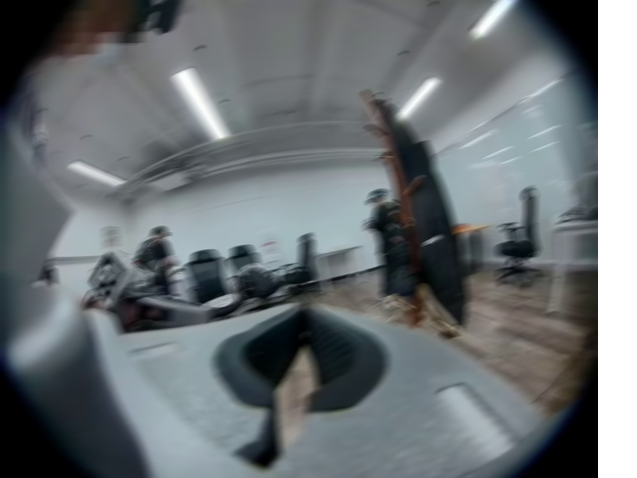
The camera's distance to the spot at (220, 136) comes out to 5.8 feet.
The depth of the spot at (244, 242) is 9.9 feet.
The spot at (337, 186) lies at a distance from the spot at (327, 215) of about 2.6 feet.
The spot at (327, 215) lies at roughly 10.5 feet from the camera.
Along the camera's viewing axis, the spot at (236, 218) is 10.0 feet out.
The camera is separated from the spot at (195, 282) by 5.3 feet.
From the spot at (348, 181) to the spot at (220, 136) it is 9.6 feet.
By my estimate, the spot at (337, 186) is 10.8 feet from the camera.
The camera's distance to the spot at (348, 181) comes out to 10.9 feet.
